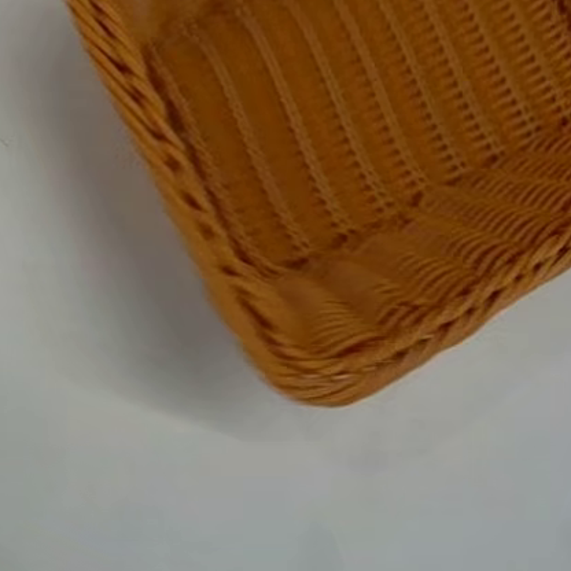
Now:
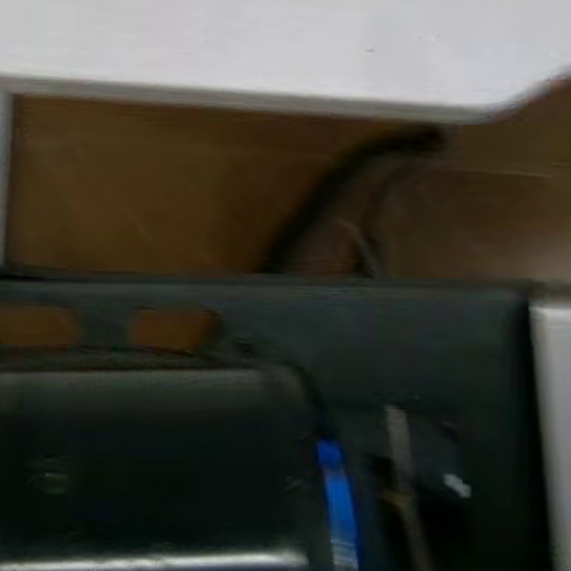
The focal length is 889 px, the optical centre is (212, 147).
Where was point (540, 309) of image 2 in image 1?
out of view
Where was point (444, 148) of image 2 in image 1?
hidden
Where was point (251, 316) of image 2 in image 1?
out of view
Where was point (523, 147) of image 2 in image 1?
hidden
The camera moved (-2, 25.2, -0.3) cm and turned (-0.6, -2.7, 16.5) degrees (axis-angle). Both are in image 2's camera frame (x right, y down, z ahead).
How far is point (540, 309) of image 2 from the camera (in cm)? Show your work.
Match in image 1: out of view, so can't triangulate
Depth by eye ≈ 33.5 cm
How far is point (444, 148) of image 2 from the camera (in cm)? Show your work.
Match in image 1: hidden, so can't triangulate
Depth by eye ≈ 117.7 cm
